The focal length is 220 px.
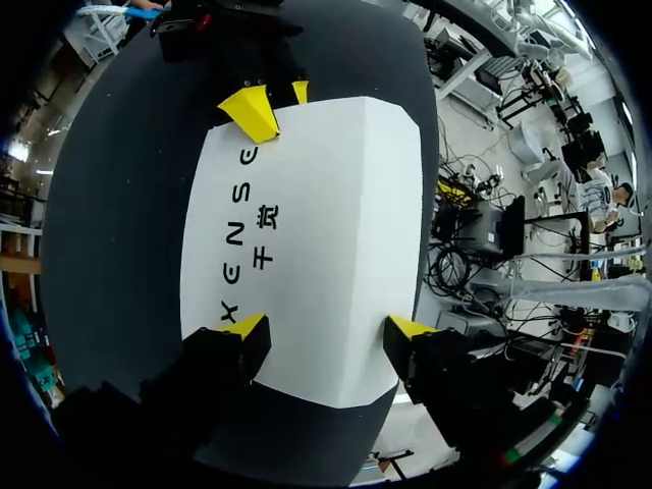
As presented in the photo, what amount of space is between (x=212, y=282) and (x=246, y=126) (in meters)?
0.105

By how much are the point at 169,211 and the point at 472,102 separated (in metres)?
1.879

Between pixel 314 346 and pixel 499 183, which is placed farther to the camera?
pixel 499 183

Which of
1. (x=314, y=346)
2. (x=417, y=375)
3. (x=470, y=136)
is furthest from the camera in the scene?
(x=470, y=136)

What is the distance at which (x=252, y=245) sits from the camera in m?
0.121

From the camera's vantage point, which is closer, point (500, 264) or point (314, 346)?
point (314, 346)

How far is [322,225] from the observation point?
0.355 feet

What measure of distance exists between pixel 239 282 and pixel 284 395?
0.159 meters

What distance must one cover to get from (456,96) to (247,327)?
1.791m

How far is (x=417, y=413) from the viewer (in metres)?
1.011

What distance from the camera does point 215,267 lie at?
0.131 m

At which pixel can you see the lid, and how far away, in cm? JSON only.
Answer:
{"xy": [326, 204], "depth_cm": 10.9}

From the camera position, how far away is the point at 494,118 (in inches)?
45.98

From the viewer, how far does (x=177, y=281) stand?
0.578 ft

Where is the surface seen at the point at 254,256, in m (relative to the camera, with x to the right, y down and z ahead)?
(-0.043, 0.010, 0.119)

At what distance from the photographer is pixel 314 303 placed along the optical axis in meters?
0.106

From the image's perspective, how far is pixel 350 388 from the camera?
98 mm

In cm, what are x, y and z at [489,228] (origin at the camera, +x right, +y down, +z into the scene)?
(73.8, -4.9, 78.1)
